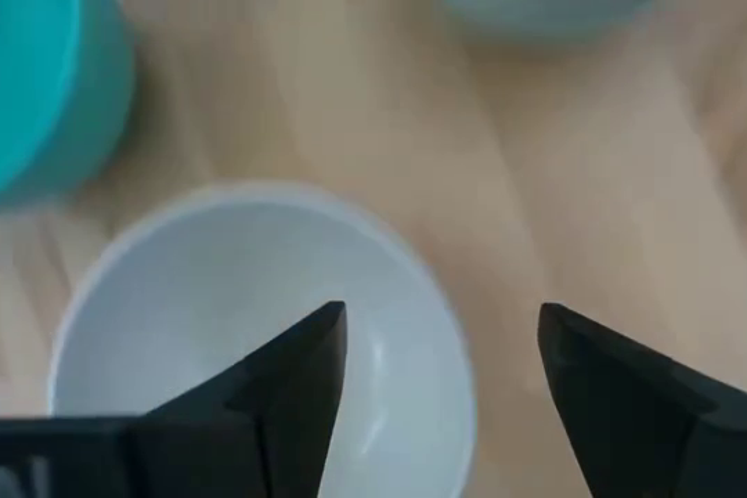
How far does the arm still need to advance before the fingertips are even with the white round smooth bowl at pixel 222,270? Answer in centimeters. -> 10.5 cm
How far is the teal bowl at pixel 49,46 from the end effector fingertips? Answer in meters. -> 0.256 m
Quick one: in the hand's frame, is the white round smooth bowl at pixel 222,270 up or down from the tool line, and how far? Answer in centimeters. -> 3.1 cm down
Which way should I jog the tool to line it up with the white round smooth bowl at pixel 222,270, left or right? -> Left
